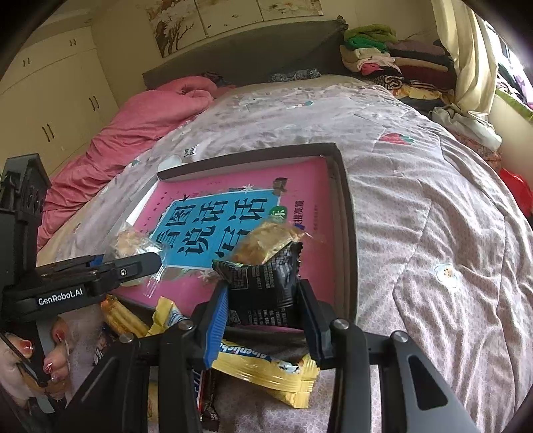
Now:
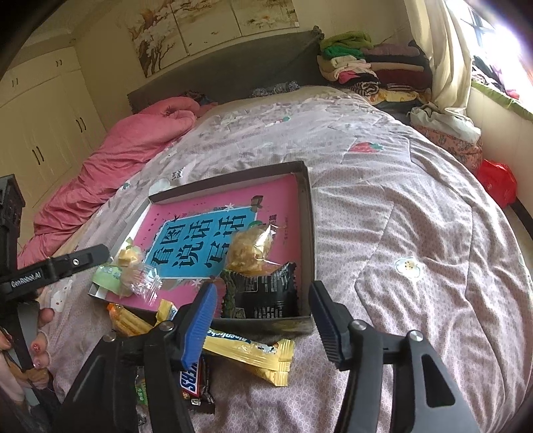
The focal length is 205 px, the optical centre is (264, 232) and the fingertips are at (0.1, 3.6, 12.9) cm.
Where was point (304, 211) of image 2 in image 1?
[335, 199]
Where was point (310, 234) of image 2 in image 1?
[345, 227]
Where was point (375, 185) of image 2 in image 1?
[411, 178]
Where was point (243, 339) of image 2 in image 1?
[262, 356]
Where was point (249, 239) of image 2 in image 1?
[269, 227]
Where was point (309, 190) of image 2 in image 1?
[343, 175]
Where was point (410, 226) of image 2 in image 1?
[449, 229]
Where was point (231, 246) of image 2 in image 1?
[248, 234]
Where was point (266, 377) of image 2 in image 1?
[286, 400]
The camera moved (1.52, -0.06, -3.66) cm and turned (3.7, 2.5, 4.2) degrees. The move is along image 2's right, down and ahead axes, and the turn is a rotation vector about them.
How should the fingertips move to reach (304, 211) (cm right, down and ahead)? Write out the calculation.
Match in image 1: (335, 199)
Lens distortion: too large to triangulate
Depth ≈ 23.7 cm
Right of the camera ≈ 4.8 cm
Down from the camera ≈ -2.5 cm
From the fingertips = (right, down, depth) - fingertips = (4.8, -2.5, 23.7) - (0.1, 3.6, 12.9) = (4.7, -6.1, 10.8) cm
Would closing now pinch that exact spot? no
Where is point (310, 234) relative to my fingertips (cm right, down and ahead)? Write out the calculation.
Match in image 1: (345, 227)
Lens distortion: too large to triangulate
Depth ≈ 18.6 cm
Right of the camera = (x - centre x) * depth / focal length = (310 - 264) * 18.6 / 205 = 4.2 cm
Down from the camera = (y - centre y) * depth / focal length = (234 - 232) * 18.6 / 205 = 0.2 cm
From the fingertips = (right, down, depth) - fingertips = (4.2, 0.2, 18.6) - (0.1, 3.6, 12.9) = (4.1, -3.4, 5.7) cm
Would closing now pinch that exact spot? no
